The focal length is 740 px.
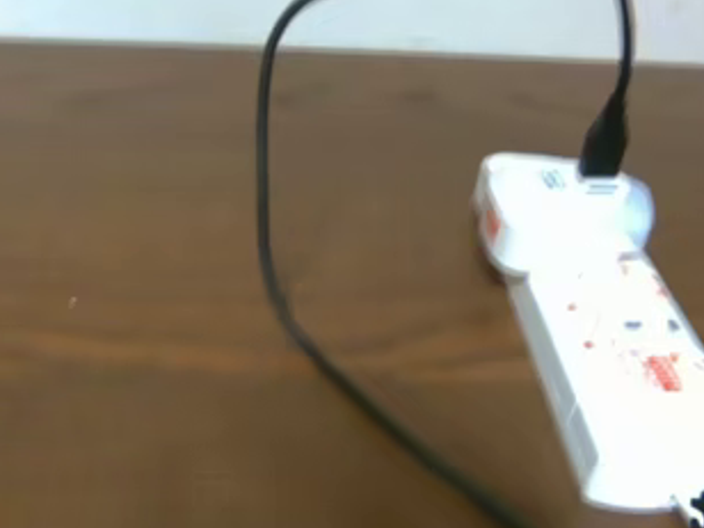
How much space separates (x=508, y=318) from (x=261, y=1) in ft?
1.122

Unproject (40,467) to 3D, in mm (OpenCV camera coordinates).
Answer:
(-109, 71, 251)

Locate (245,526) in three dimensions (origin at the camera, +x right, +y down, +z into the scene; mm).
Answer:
(-35, 86, 237)

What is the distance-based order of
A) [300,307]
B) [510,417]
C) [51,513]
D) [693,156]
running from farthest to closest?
[693,156] > [300,307] > [510,417] > [51,513]

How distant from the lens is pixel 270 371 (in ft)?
0.962

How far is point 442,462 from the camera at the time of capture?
0.849 feet

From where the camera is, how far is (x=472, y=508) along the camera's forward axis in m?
0.248

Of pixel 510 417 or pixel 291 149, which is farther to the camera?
pixel 291 149

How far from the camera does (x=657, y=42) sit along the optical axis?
0.591 meters

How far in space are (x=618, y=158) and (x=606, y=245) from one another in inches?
1.51

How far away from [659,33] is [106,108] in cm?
41.8

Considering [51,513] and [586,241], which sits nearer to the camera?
[51,513]

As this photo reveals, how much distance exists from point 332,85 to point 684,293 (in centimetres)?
26.9

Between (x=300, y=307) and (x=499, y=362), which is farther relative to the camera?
(x=300, y=307)

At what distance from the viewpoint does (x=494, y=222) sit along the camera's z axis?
323 millimetres

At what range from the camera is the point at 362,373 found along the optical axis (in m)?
0.296

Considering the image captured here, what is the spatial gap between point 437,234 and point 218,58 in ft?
0.853

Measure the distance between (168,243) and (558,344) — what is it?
19.0cm

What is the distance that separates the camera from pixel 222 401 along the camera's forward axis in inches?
11.01

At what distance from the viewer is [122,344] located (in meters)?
0.302

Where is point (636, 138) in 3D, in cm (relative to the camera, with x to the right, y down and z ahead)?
(18.0, -7.9, 48.1)

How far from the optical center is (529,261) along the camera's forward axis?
315 mm

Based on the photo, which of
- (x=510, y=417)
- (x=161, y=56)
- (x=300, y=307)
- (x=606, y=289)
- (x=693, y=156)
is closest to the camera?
(x=510, y=417)
